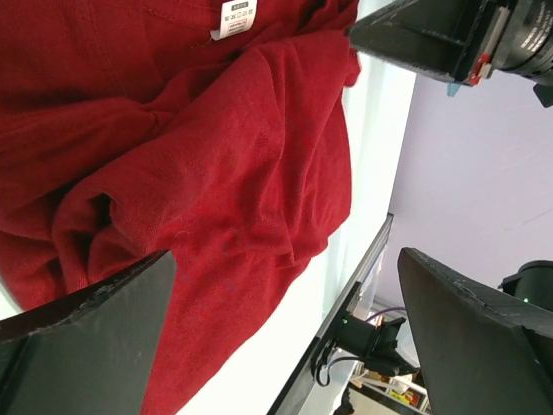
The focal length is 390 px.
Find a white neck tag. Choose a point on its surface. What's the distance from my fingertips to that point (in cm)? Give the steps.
Where the fingertips would meet: at (286, 252), depth: about 14.9 cm
White neck tag: at (236, 15), depth: about 19.6 cm
Forward = object depth - fingertip depth = 19.6 - 14.9 = 4.7 cm
Right of the fingertips: about -2.6 cm
Down from the fingertips: about -11.3 cm
Total distance = sqrt(forward^2 + right^2 + down^2) = sqrt(4.7^2 + (-2.6)^2 + (-11.3)^2) = 12.5 cm
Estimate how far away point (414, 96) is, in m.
0.72
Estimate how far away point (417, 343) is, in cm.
12.9
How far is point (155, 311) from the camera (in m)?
0.13
